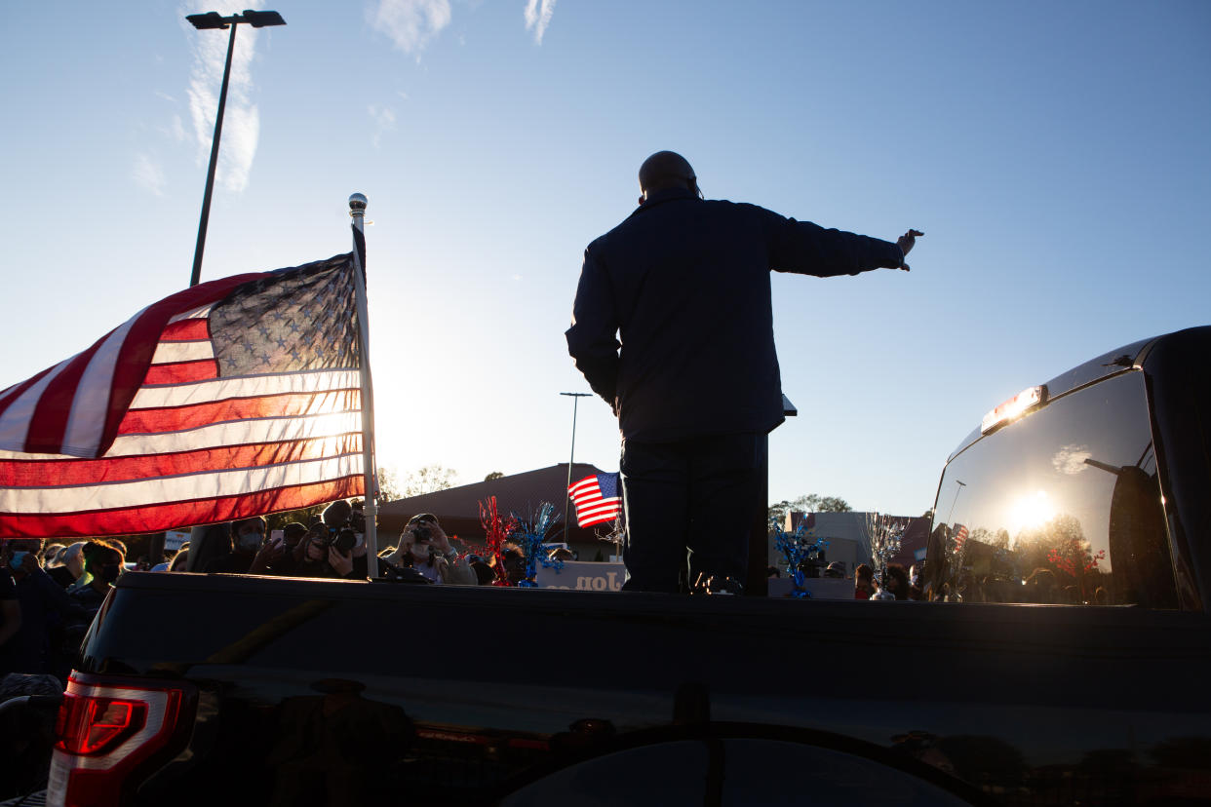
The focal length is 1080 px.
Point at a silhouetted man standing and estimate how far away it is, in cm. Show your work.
Position in the image: (694, 362)
Opposite edges: (669, 591), (686, 162)
Apparent size = sqrt((686 - 669)^2 + (591 - 162)^2) = 429 px
Real size ≈ 163.9 cm
Depth = focal length * real size / apparent size = 1080 * 163.9 / 429 = 412.6 cm
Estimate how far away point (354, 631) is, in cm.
284.4
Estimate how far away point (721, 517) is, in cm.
398.9
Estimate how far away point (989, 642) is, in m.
2.79
